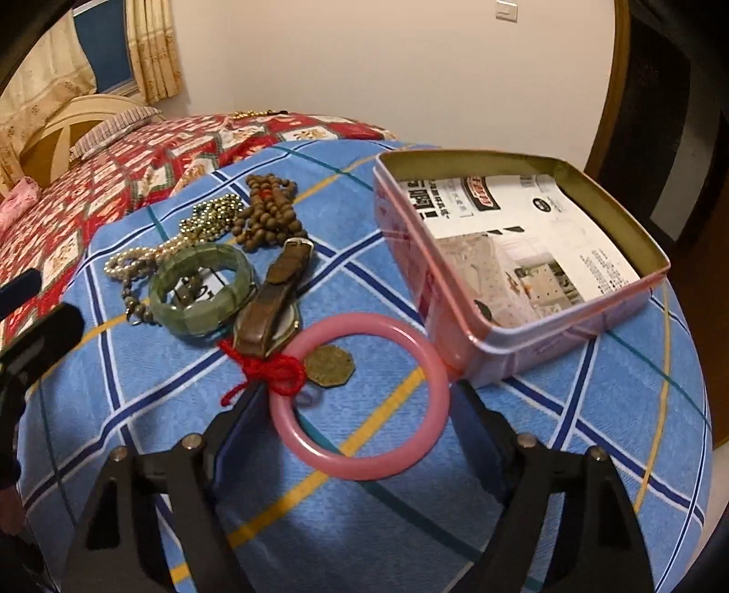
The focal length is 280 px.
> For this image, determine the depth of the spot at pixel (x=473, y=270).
0.158 m
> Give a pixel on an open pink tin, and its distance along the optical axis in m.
(x=456, y=292), 0.098 m
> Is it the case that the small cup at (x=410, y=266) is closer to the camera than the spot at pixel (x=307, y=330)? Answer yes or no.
I'd need a view that shows the small cup, and this one doesn't.
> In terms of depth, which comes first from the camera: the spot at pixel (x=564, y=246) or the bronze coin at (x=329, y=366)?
The bronze coin at (x=329, y=366)
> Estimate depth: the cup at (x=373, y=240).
I don't see any cup in this image.
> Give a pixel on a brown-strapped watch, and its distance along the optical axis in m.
(x=274, y=301), 0.131 m
